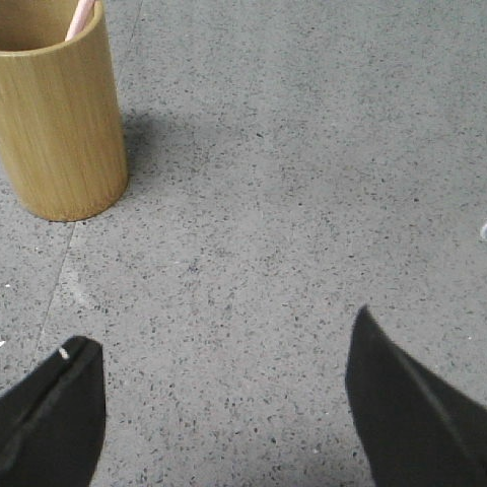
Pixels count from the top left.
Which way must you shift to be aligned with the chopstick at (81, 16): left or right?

Relative to the gripper, the chopstick at (81, 16) is on the left.

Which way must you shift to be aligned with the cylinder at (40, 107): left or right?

Relative to the gripper, the cylinder at (40, 107) is on the left.

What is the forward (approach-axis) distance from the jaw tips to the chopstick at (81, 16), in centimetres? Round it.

Depth-wise, along the approach, the chopstick at (81, 16) lies in front of the fingers by 19 cm.

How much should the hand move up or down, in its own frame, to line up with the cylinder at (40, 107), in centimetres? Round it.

In the tool frame, the vertical correction needed to align with the cylinder at (40, 107) is 4 cm up.

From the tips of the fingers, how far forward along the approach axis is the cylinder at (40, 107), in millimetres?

Projected onto the approach axis, the distance from the fingertips to the cylinder at (40, 107) comes to 170 mm.

